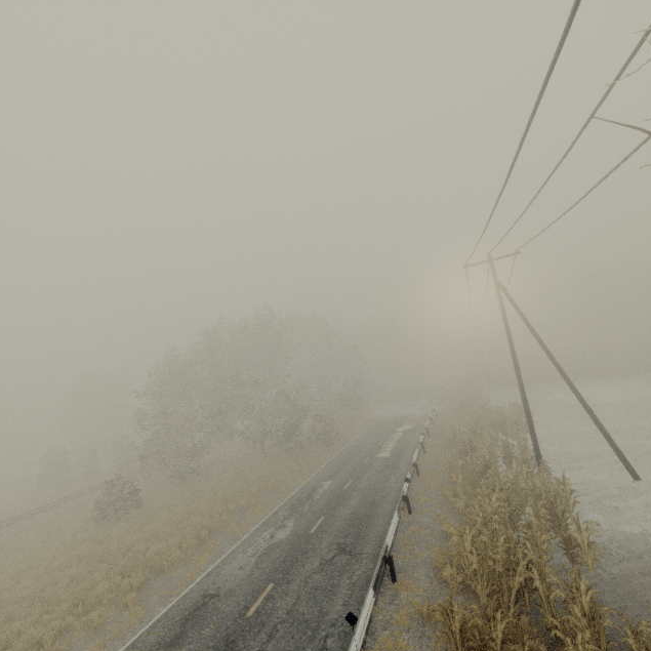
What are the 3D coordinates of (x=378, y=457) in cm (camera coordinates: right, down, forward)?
(411, 1029, 2524)

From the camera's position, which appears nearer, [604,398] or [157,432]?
[157,432]

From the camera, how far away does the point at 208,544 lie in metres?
16.3

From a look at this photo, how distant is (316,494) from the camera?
65.3 ft

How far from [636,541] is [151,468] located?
32731 millimetres

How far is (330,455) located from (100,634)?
20042 mm

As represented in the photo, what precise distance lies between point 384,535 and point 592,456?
14642mm

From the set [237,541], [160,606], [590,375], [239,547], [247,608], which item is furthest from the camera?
[590,375]

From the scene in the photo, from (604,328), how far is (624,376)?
2043 centimetres

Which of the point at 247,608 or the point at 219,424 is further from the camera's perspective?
the point at 219,424

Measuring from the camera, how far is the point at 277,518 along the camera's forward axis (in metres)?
17.6

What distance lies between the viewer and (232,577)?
12727 mm

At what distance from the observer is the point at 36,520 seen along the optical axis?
25310 millimetres

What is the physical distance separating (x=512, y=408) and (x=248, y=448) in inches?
1148

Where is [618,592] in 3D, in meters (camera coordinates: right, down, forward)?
(8.37, 7.65, 9.32)

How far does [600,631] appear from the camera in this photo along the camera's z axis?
22.6 feet

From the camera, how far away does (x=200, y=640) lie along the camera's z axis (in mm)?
9706

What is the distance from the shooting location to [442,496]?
55.3 ft

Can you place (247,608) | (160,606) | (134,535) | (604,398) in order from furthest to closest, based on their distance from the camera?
(604,398) > (134,535) > (160,606) > (247,608)

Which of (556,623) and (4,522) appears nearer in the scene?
(556,623)

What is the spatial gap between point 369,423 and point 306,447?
12.0 meters

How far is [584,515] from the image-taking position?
44.4 feet
